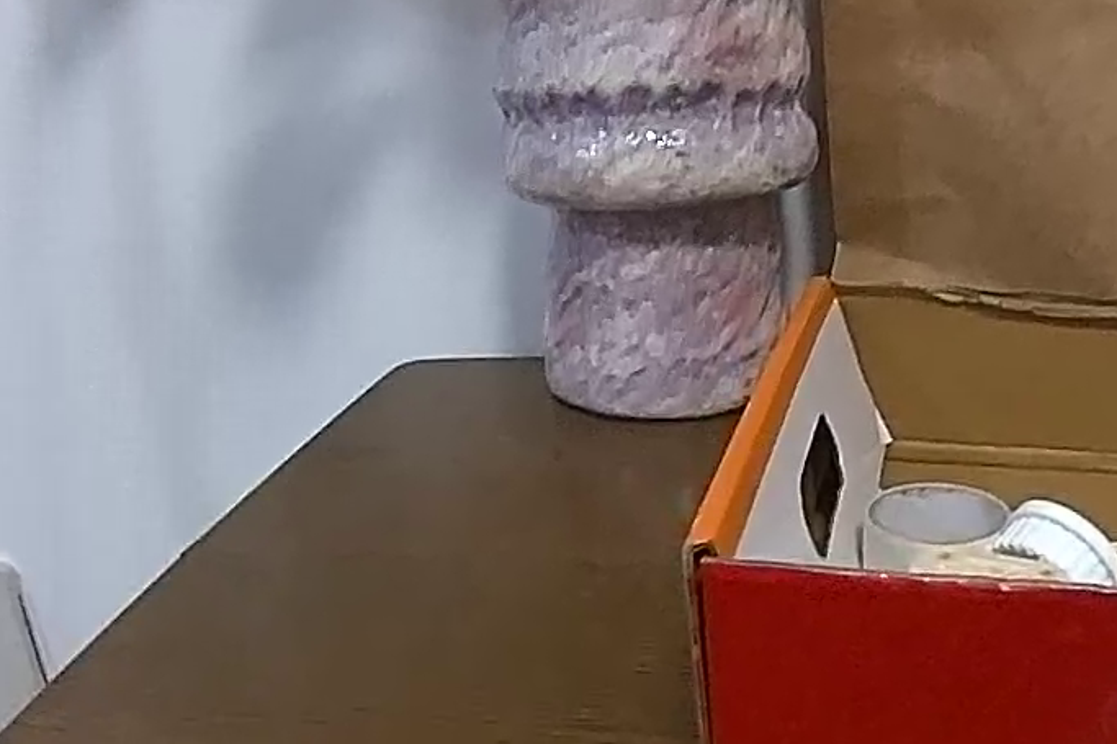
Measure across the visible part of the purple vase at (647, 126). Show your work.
Actual size ≈ 12.1 cm
Opposite edges: (507, 140), (806, 112)
Size in the image = √((806 - 507)² + (140 - 112)²) = 300 px
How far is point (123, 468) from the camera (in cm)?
71.9
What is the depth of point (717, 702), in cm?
25.4
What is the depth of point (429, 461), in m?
0.483
